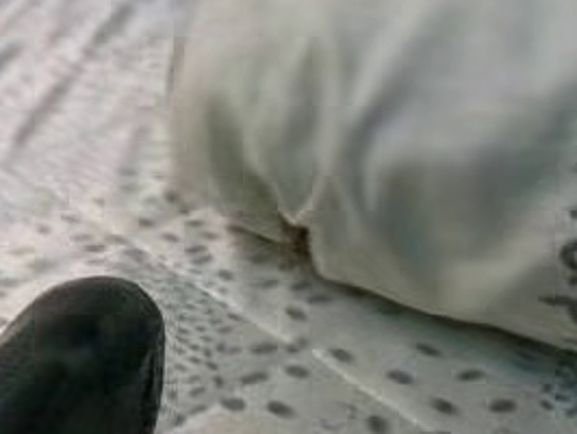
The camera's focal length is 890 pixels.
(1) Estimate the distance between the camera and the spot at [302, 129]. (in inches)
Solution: ~10.5 inches
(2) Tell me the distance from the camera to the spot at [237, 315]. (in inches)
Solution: ~12.3 inches
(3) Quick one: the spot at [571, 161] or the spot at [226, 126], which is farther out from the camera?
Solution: the spot at [226, 126]
